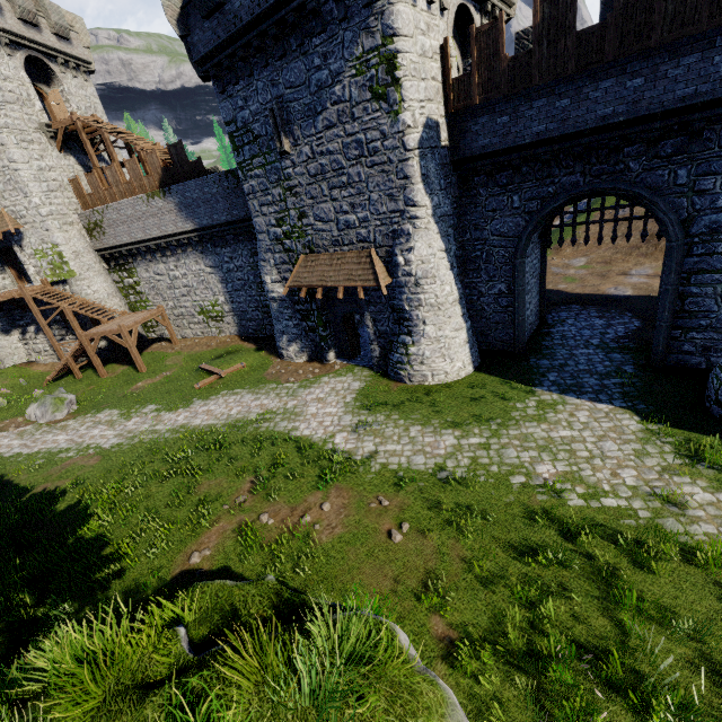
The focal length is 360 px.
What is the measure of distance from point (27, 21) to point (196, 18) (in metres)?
18.7

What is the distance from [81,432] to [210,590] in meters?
16.8

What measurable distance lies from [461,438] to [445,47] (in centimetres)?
1359

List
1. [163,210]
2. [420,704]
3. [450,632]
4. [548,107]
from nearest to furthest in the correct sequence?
[420,704], [450,632], [548,107], [163,210]

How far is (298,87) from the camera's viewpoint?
13.9m

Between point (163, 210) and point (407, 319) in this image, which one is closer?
point (407, 319)

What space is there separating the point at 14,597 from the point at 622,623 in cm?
1407

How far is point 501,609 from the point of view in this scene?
723 centimetres

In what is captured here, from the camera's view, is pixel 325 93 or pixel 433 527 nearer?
pixel 433 527

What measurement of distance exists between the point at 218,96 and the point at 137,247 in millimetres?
13269

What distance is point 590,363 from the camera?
14.8m

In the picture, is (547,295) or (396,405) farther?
(547,295)

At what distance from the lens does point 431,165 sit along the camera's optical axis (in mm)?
13062

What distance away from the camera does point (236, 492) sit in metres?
11.8

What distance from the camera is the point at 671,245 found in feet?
39.0

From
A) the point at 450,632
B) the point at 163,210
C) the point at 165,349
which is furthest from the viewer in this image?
the point at 165,349

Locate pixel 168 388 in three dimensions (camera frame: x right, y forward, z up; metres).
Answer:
(-11.09, 20.81, -1.59)

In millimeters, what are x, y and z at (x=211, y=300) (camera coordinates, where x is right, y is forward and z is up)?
(-10526, 25422, 4250)

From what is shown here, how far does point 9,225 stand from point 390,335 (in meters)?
26.0

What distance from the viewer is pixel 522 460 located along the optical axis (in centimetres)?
1069

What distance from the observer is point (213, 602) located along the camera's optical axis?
5371 mm

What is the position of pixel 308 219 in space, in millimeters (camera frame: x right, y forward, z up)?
(-2391, 16453, 6453)

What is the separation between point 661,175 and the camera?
37.6 ft
